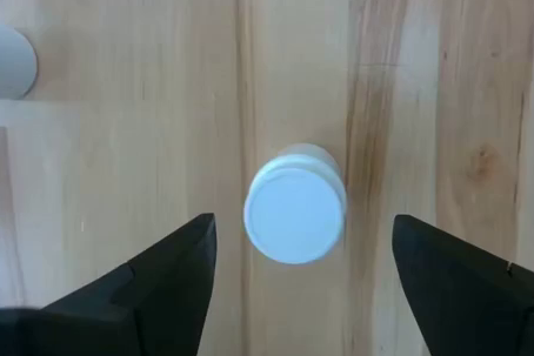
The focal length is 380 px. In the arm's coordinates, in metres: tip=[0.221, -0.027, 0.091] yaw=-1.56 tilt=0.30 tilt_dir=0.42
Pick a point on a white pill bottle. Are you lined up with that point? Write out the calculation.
White pill bottle: pixel (294, 210)
Where the gripper would land: (309, 212)
Offset right in the picture ~ -0.005 m
Offset up in the picture ~ 0.001 m
Picture right, in the arm's axes = (cos(yaw), sin(yaw)) = (cos(-1.56), sin(-1.56)) = (0.011, -1.000)
Picture up, in the arm's axes = (-sin(yaw), cos(yaw)) = (1.000, 0.011)
Move = offset right * picture right + offset up * picture up = -0.005 * (0.011, -1.000) + 0.001 * (1.000, 0.011) = (0.001, 0.005) m
Target = tip + move = (0.221, -0.027) + (0.001, 0.005) = (0.222, -0.022) m
Distance to move = sqrt(0.001**2 + 0.005**2) = 0.005 m
Lined up (within 0.02 m)? 0.005 < 0.02, so yes
